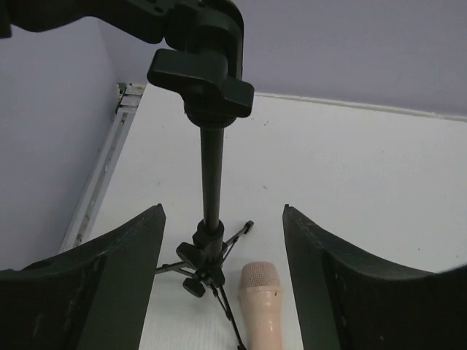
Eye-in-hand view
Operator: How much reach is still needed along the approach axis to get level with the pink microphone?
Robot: Ignoring sideways offset, the pink microphone is ahead of the fingertips along the tool axis by 1.9 cm.
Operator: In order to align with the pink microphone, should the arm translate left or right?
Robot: Aligning the TCP with the pink microphone requires a shift to the right.
